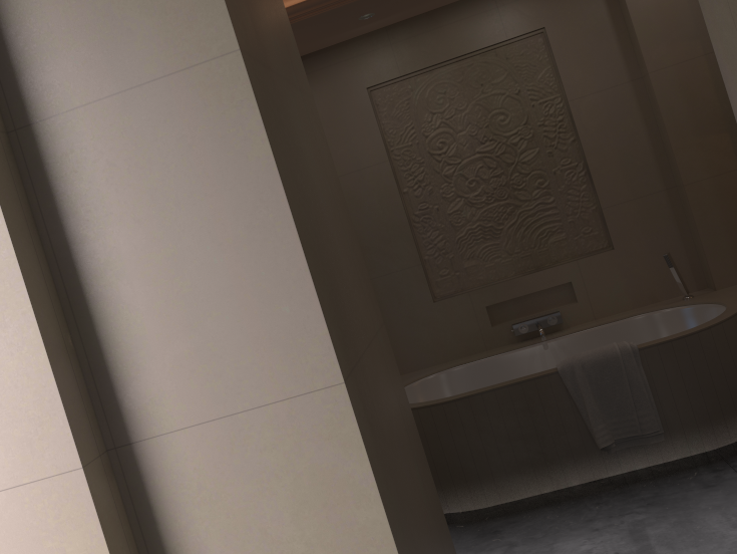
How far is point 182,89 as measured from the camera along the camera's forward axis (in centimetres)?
161

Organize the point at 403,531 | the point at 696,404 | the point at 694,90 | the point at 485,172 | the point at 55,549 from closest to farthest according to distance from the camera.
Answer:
the point at 55,549
the point at 403,531
the point at 696,404
the point at 694,90
the point at 485,172

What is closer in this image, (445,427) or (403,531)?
(403,531)

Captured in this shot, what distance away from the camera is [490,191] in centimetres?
522

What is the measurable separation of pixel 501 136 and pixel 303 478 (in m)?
3.84

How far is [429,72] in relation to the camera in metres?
5.19

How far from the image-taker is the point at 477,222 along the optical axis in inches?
206

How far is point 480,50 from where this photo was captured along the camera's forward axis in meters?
5.14

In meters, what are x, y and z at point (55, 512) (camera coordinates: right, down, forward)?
(-0.56, 0.42, 1.58)

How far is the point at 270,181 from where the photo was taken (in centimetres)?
160

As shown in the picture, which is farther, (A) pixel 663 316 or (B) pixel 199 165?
(A) pixel 663 316

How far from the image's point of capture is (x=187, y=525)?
5.50ft

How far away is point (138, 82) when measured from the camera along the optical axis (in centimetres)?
162

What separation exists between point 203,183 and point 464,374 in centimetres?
367

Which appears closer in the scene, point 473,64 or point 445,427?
point 445,427

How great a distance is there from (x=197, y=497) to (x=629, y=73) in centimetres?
413

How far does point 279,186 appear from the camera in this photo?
1.60 m

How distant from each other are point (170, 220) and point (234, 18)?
0.39m

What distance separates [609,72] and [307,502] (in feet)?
13.2

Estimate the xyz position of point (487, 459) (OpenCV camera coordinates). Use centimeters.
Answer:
(56, 86, 425)

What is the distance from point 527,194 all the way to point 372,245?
3.12 feet

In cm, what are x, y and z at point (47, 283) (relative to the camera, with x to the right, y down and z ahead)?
(-60, 1, 164)

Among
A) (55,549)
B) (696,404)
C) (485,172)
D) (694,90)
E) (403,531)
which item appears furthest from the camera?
(485,172)
